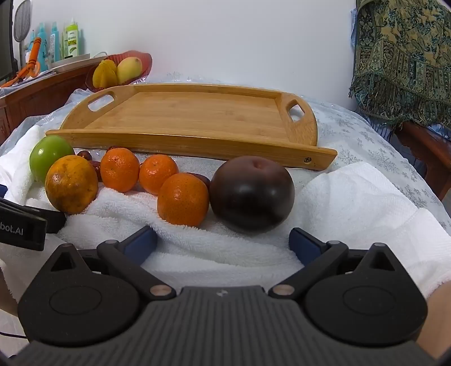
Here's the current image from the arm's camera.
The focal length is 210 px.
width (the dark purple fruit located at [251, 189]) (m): 0.06
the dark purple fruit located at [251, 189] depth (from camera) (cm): 13
